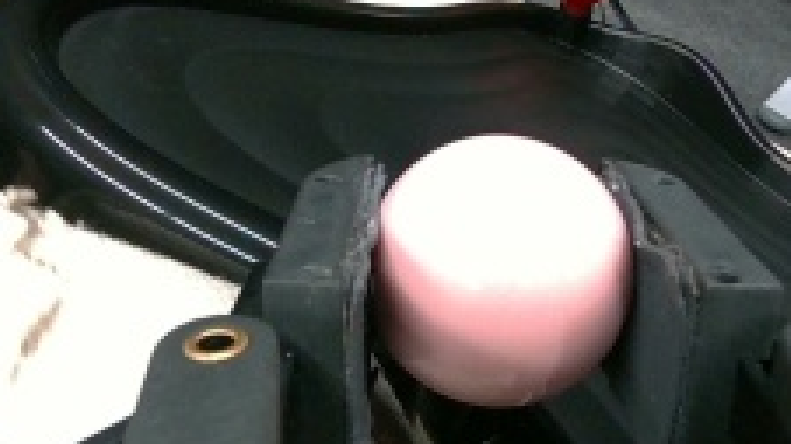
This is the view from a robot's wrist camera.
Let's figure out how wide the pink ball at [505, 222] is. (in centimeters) 2.8 centimeters
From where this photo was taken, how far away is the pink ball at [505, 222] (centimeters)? 8.2 centimeters
